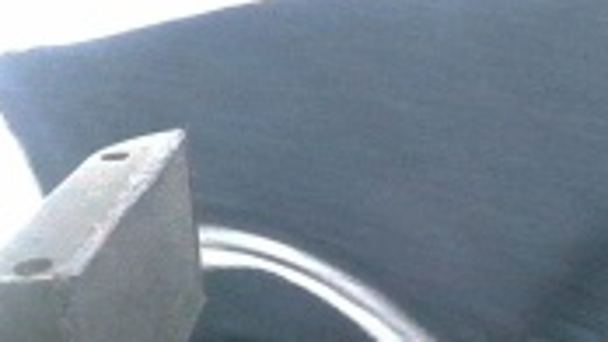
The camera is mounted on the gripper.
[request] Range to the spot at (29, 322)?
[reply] From where the picture was taken, the spot at (29, 322) is about 7.8 centimetres away.
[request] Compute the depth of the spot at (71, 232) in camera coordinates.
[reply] The spot at (71, 232) is at a depth of 8.6 centimetres.
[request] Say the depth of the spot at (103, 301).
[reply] The range from the camera to the spot at (103, 301) is 8.4 centimetres.
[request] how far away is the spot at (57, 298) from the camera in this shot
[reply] The spot at (57, 298) has a depth from the camera of 7.7 centimetres.
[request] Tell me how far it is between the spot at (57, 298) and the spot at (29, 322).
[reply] distance from the spot at (57, 298) to the spot at (29, 322) is roughly 0.4 centimetres
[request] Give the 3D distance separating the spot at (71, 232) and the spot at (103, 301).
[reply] distance from the spot at (71, 232) to the spot at (103, 301) is roughly 0.8 centimetres
